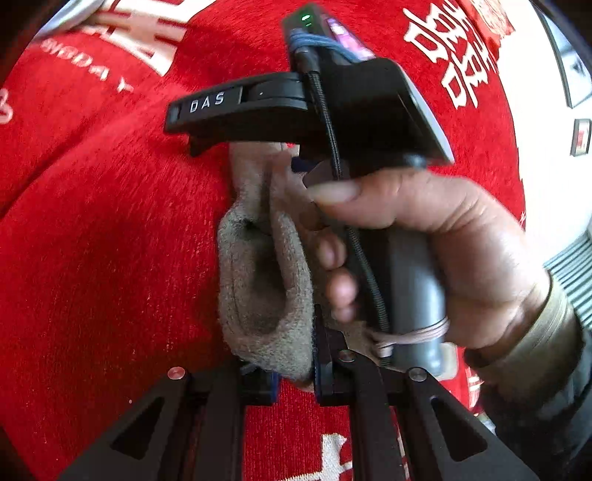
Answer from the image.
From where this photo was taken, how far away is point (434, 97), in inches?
~11.5 in
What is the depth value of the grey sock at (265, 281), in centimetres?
~11.0 cm
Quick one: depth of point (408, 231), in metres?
~0.083 m
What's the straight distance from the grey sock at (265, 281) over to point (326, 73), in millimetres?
~96 mm
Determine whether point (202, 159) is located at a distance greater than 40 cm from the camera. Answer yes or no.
No
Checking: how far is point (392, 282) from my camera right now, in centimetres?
~8.6 cm
